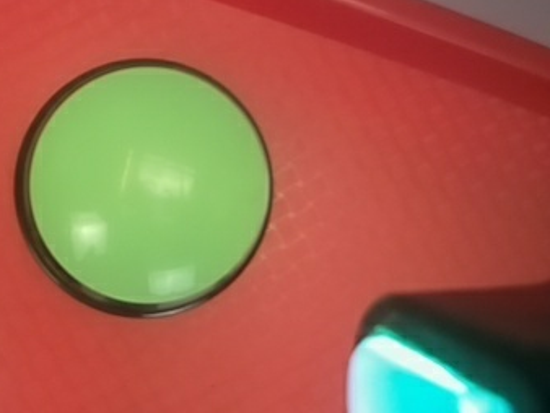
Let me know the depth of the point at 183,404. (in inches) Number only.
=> 7.5
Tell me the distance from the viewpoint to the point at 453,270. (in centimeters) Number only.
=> 21.9
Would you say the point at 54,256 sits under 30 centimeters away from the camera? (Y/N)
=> Y
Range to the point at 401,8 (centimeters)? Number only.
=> 19.7
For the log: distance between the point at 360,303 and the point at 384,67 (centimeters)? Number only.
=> 8.9
